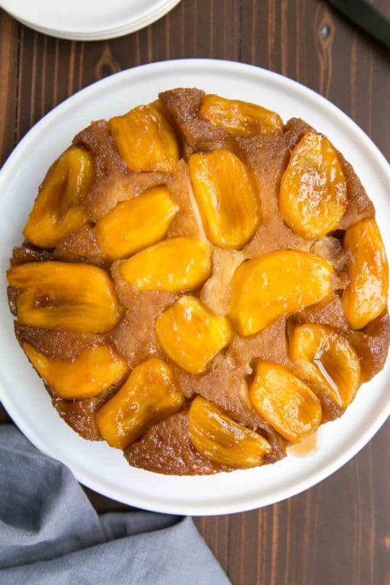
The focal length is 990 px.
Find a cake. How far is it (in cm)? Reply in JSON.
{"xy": [200, 284], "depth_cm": 58.2}
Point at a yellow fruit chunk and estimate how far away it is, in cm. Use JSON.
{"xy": [65, 297], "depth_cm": 58.5}
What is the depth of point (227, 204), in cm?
57.9
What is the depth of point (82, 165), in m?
0.596
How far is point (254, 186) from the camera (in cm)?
58.2
